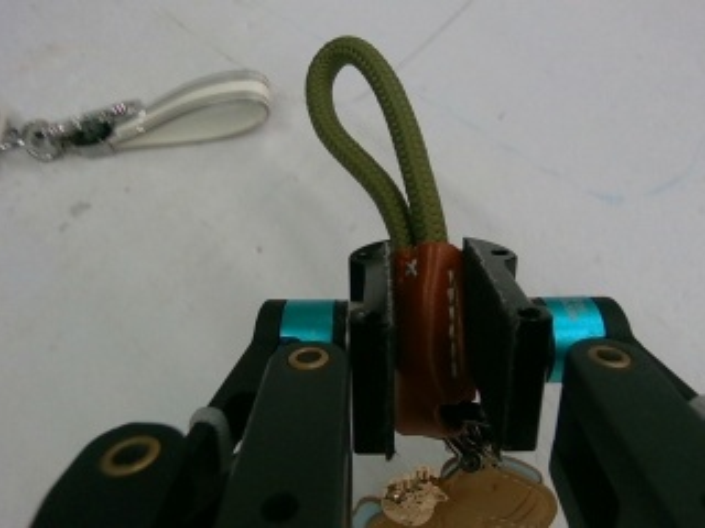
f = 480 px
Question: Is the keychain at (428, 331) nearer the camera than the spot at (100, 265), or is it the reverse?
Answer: the keychain at (428, 331)

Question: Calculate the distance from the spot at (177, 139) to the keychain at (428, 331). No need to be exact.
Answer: 0.17 m

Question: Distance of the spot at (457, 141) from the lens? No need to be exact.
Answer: 0.20 m

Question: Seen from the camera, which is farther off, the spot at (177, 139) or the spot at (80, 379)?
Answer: the spot at (177, 139)

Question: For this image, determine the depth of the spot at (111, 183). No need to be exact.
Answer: 0.21 m

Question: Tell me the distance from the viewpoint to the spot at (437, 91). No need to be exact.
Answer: 0.22 m

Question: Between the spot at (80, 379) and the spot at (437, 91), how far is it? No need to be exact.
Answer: 0.19 m

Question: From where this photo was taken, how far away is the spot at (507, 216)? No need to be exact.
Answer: 0.19 m

